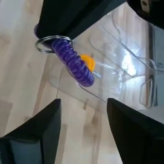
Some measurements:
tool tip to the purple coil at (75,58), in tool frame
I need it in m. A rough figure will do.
Approximately 0.01 m to the left, 0.04 m up and 0.01 m back.
